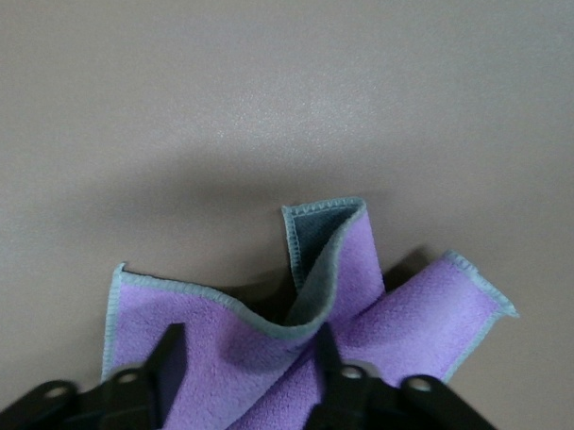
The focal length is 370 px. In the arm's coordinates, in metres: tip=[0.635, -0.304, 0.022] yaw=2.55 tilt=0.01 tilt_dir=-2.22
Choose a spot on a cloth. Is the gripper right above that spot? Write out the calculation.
Cloth: pixel (249, 378)
Going straight down, the gripper lands at: (251, 328)
Offset right in the picture ≈ 0.000 m
Offset up in the picture ≈ -0.024 m
Picture right, in the arm's axes = (cos(yaw), sin(yaw)) = (cos(2.55), sin(2.55)) = (-0.830, 0.558)
Picture up, in the arm's axes = (-sin(yaw), cos(yaw)) = (-0.558, -0.830)
Move = offset right × picture right + offset up × picture up = 0.000 × (-0.830, 0.558) + (-0.024) × (-0.558, -0.830) = (0.013, 0.020) m
Target = tip + move = (0.635, -0.304) + (0.013, 0.020) = (0.648, -0.284) m
Distance to move = √(0.013² + 0.020²) = 0.024 m
Lined up (within 0.02 m)? 0.024 ≥ 0.02, so no
